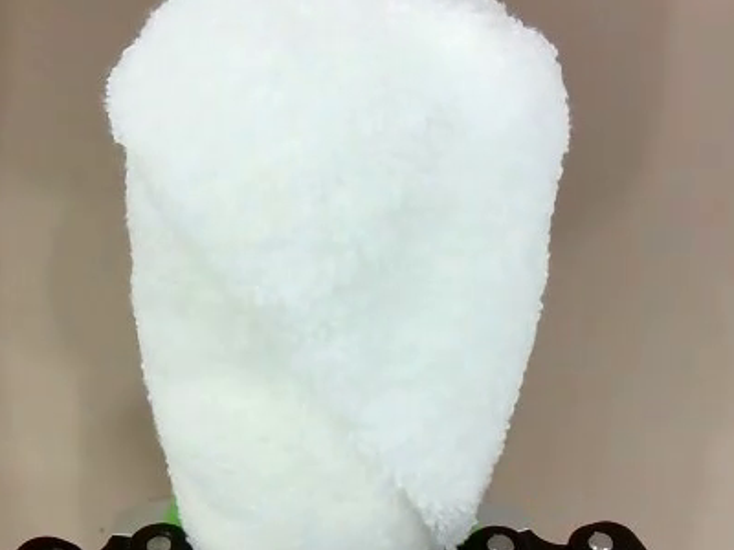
From the lens, the spot at pixel 241,281 is about 3.2 inches away.
The spot at pixel 72,462 lies at roughly 7.1 inches from the camera.
The spot at pixel 90,85 appears at a camera distance of 6.0 inches.
Of the spot at pixel 112,204 and the spot at pixel 336,112, the one farther from the camera is the spot at pixel 112,204.
The range from the camera to the spot at pixel 366,59 is 3.1 inches.
The photo places the spot at pixel 364,268 at a depth of 3.3 inches.
